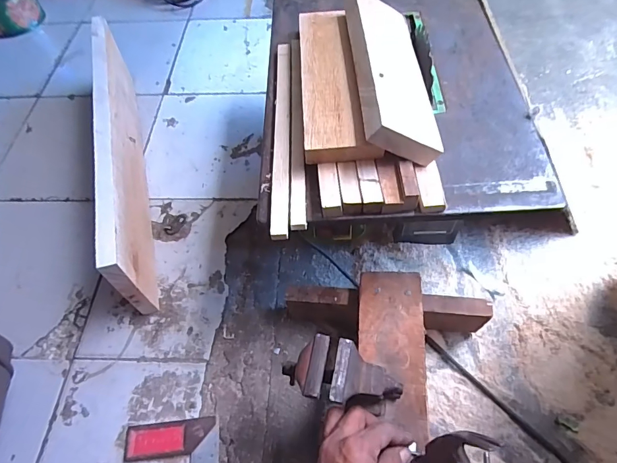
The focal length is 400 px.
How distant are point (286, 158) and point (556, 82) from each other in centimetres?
72.0

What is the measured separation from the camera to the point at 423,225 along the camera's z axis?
2.091 feet

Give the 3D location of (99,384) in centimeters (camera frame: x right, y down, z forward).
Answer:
(-30.2, 22.1, 57.1)

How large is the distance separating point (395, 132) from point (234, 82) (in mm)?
628

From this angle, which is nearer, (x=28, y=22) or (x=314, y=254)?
(x=314, y=254)

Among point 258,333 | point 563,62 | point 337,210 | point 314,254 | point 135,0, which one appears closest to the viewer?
point 337,210

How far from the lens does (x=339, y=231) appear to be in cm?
50.4

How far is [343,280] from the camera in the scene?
25.57 inches

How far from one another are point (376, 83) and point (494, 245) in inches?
15.09

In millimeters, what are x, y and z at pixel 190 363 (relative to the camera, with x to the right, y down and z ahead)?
(-175, 195, 584)

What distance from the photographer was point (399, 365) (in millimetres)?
466

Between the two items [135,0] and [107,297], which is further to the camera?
[135,0]

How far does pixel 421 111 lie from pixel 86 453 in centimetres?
60.6

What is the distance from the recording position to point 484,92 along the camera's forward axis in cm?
51.1

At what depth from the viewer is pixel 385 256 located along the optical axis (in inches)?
26.09

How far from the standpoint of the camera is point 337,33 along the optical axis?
0.524m

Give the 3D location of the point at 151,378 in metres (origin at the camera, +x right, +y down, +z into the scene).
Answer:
(-0.228, 0.213, 0.574)

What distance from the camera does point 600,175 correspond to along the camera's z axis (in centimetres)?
71.9

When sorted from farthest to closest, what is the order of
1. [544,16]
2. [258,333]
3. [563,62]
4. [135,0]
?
[135,0] → [544,16] → [563,62] → [258,333]

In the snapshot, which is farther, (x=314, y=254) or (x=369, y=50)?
(x=314, y=254)

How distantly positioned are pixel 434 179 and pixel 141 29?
97.0 cm

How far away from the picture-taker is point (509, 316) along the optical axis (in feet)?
1.969

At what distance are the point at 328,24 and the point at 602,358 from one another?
0.602m
